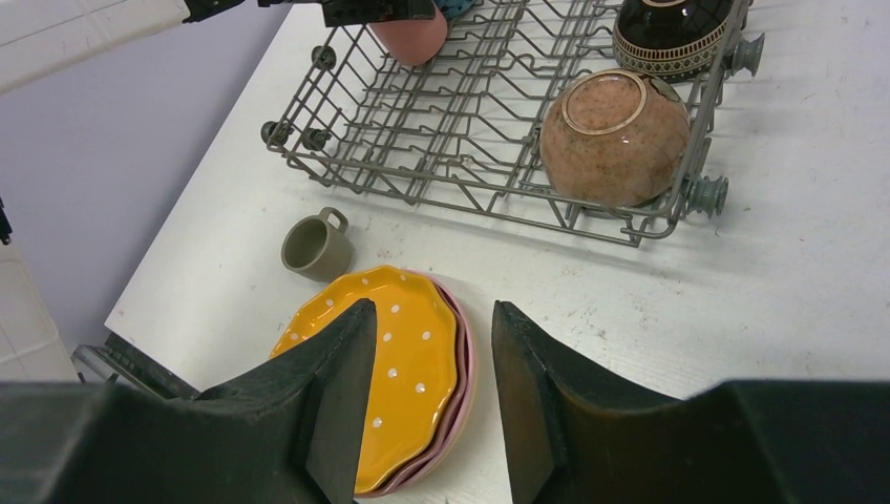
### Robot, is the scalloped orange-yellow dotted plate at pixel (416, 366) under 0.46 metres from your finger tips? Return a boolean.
True

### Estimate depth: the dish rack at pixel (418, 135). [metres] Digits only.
0.556

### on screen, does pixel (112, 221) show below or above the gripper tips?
Above

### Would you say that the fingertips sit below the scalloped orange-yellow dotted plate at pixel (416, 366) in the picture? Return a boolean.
False

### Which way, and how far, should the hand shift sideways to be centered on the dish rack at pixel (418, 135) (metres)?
left: 0.025

